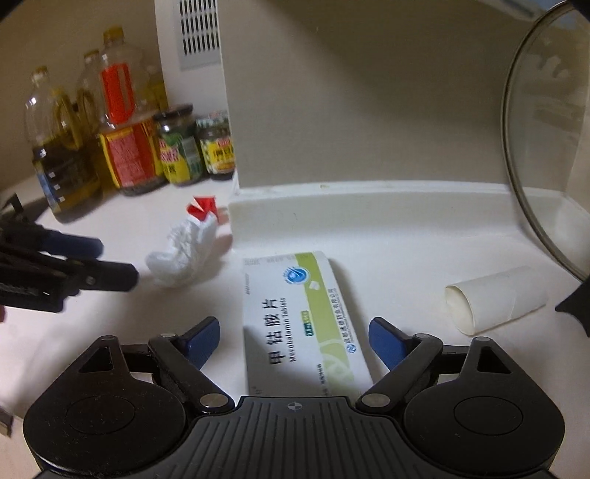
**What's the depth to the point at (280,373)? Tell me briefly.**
The range from the camera to the point at (280,373) is 148 mm.

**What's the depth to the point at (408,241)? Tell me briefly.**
The range from the camera to the point at (408,241) is 266 mm.

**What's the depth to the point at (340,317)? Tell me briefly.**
The range from the camera to the point at (340,317) is 171 mm.

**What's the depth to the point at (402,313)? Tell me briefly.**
The range from the camera to the point at (402,313) is 203 mm.

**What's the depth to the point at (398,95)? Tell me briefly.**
The range from the camera to the point at (398,95) is 195 mm.

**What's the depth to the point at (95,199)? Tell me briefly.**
The range from the camera to the point at (95,199) is 387 mm.

